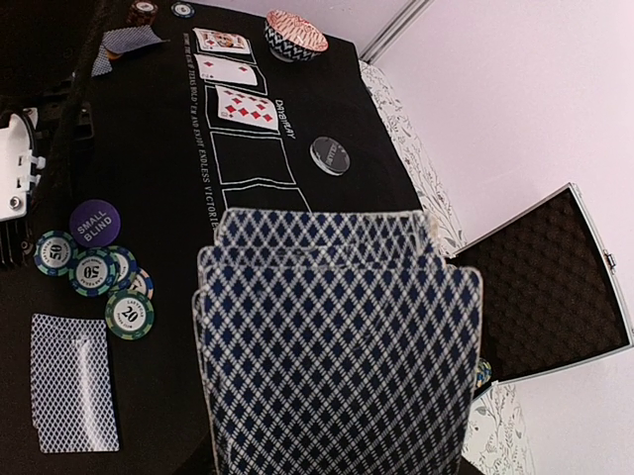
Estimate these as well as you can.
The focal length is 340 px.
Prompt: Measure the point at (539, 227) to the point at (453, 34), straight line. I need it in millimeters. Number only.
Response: 450

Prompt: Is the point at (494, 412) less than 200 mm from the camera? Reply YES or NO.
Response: NO

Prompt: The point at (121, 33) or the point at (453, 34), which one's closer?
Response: point at (121, 33)

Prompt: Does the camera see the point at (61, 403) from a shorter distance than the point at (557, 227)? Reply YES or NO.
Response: YES

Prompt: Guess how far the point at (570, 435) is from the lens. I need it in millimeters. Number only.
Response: 387

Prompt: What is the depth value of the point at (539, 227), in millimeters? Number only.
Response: 355

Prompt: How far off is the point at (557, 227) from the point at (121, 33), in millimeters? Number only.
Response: 603

